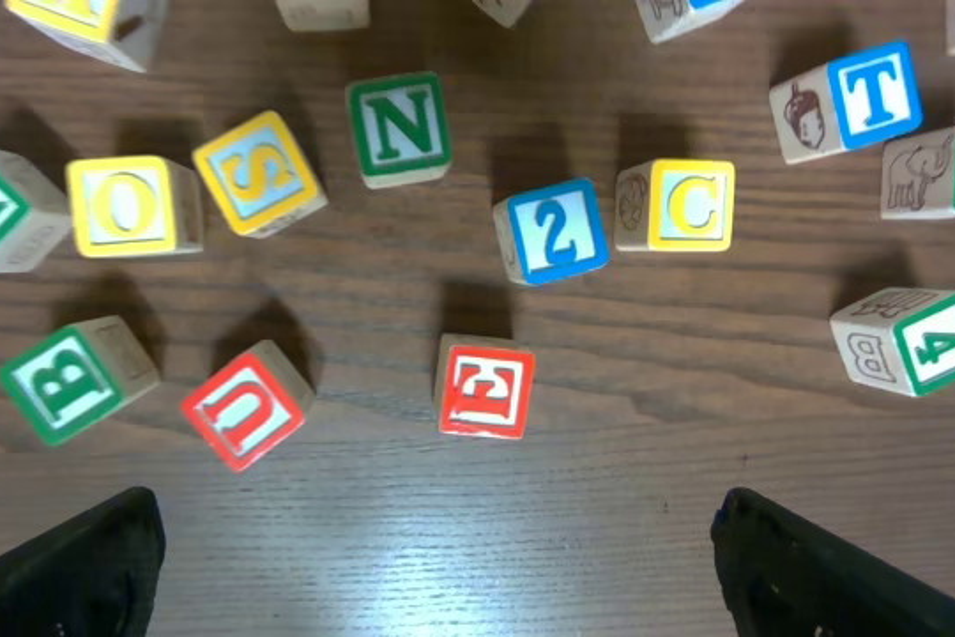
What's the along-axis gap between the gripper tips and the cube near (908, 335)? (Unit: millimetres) 110 mm
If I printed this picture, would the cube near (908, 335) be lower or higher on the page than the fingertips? higher
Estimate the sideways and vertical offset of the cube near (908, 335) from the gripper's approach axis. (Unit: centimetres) 17.0 cm to the right, then 2.3 cm down
